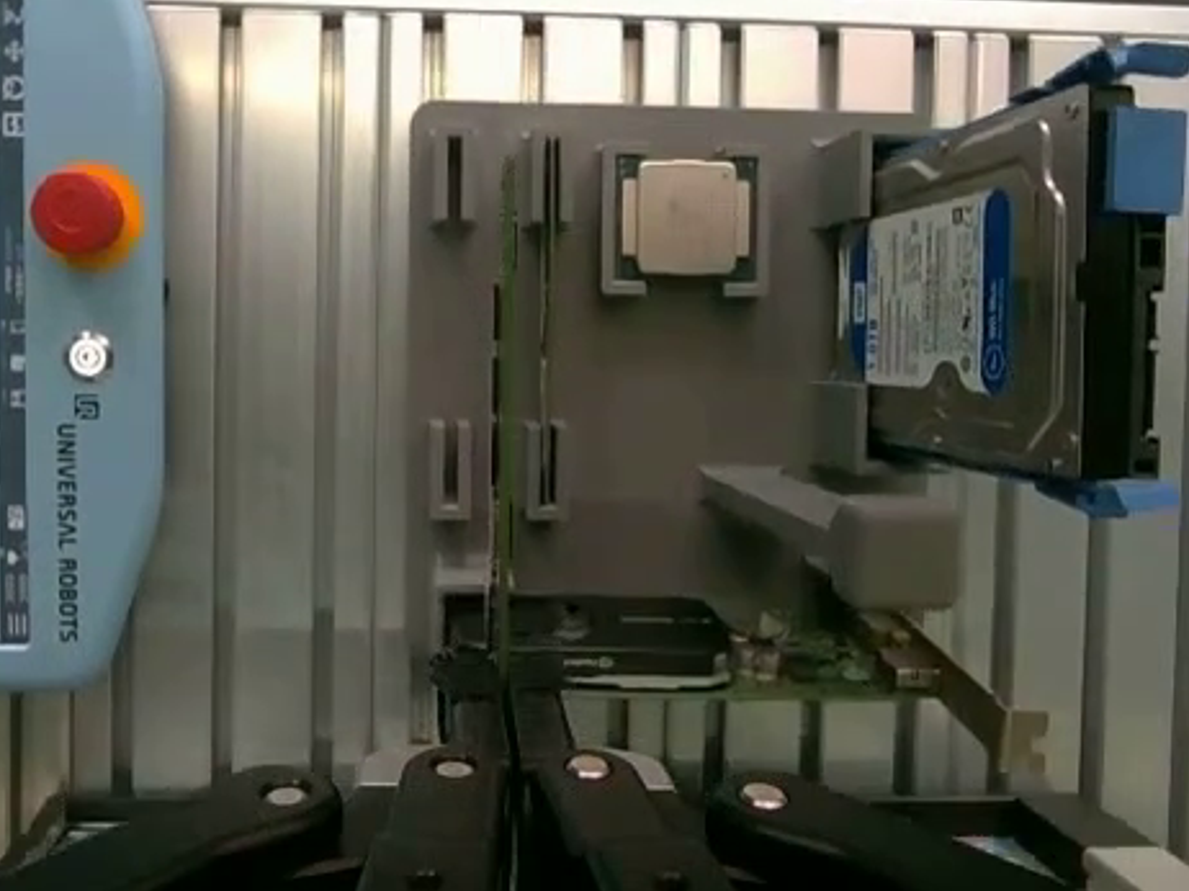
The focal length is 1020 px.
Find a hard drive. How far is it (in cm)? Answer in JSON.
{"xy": [999, 276], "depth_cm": 28.9}
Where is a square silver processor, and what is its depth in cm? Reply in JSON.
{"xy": [683, 225], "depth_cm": 38.6}
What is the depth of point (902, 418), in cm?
34.5
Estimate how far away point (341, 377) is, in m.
0.402
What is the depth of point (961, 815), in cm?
39.9
